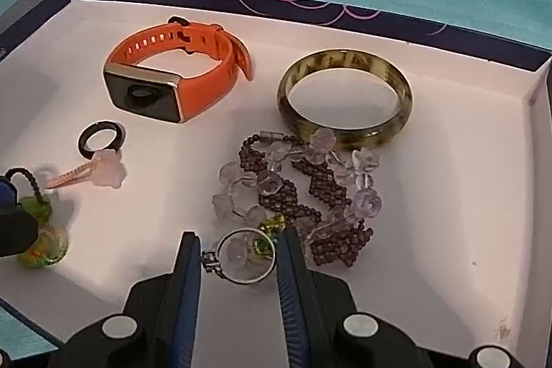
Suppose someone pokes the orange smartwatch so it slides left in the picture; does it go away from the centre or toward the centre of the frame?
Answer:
away from the centre
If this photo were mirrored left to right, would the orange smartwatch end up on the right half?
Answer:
yes
